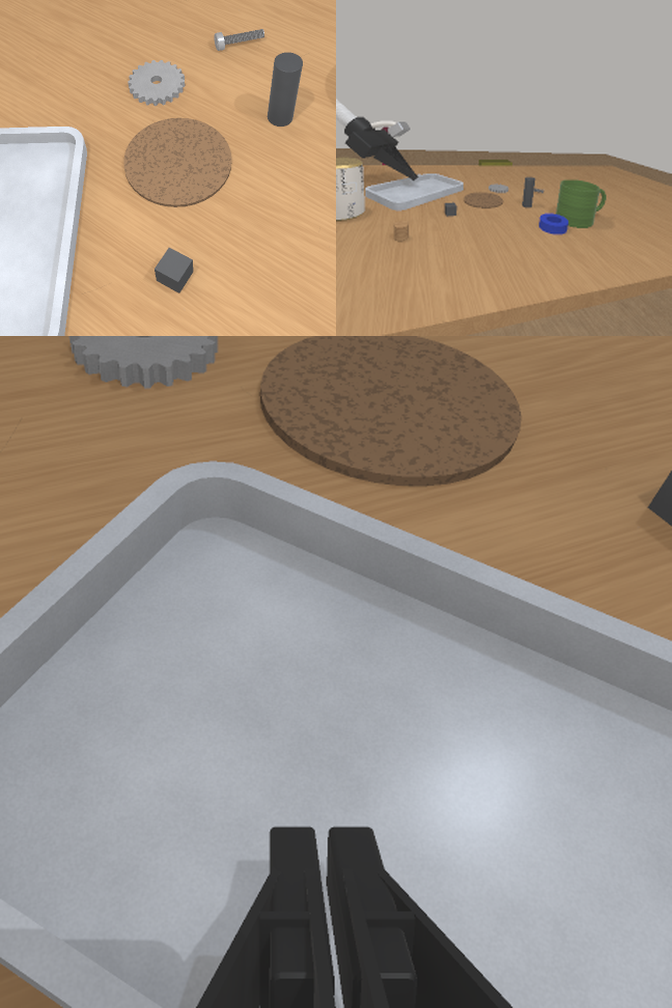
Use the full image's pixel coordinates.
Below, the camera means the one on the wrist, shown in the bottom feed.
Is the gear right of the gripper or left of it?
Left.
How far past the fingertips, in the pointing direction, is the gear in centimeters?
17.2 cm.
